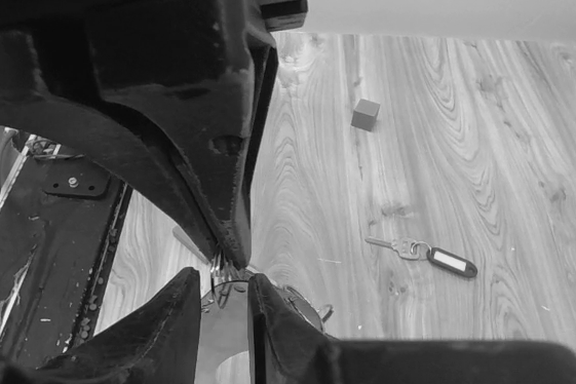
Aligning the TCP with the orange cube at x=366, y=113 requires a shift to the right.
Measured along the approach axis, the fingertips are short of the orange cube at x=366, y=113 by 14.0 inches.
